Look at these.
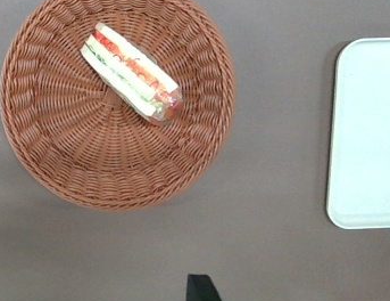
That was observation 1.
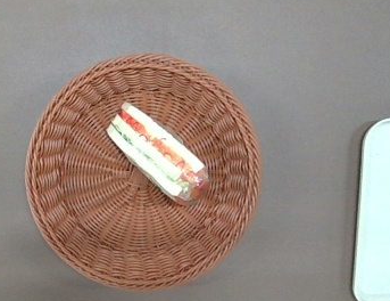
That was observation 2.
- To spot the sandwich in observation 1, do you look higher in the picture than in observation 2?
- yes
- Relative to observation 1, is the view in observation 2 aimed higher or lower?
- higher
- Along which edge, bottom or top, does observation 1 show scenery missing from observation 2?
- bottom
